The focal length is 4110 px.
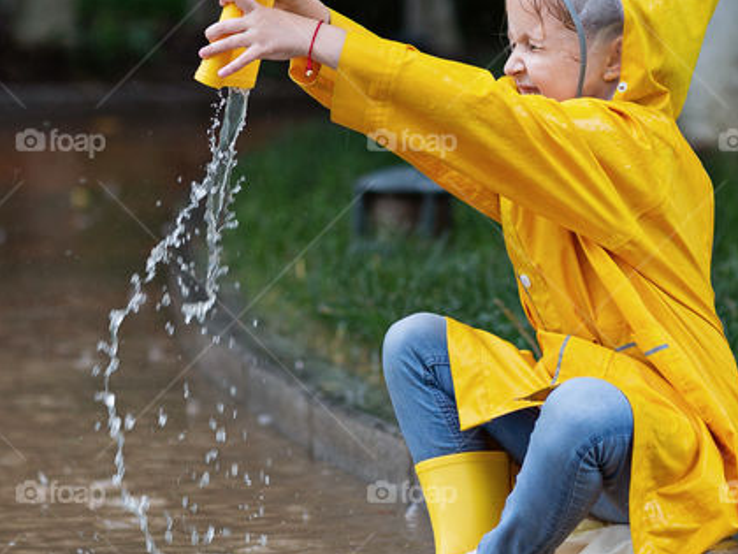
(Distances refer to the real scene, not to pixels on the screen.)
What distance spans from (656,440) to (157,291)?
31.3ft

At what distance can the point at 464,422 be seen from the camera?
7402mm

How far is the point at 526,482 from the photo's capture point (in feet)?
22.8

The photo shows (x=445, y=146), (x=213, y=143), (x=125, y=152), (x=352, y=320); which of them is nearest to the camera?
(x=445, y=146)

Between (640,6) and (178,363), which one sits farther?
(178,363)

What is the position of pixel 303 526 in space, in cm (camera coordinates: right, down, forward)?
(-15, 56, 930)

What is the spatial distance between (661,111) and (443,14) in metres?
32.6

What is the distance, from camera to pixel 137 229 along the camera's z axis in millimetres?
19846

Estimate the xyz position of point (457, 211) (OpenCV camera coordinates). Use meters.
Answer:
(0.36, -0.26, 16.64)

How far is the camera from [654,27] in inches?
283

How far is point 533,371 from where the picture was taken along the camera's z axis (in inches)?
293

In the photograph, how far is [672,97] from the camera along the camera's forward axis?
734 centimetres

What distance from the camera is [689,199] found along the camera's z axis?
7.23m

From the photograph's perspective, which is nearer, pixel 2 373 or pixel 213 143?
pixel 213 143

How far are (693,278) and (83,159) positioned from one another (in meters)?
22.2

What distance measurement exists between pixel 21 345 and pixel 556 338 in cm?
681

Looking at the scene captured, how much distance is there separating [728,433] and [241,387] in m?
5.16

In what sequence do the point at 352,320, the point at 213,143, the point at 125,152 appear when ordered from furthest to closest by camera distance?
the point at 125,152
the point at 352,320
the point at 213,143

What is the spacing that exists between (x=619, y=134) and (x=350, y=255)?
7326 mm

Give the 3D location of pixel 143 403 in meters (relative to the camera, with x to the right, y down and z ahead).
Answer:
(-0.66, 0.37, 12.08)

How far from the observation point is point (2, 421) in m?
11.7

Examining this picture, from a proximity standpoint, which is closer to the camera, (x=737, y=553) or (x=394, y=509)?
(x=737, y=553)

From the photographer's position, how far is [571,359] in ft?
23.8
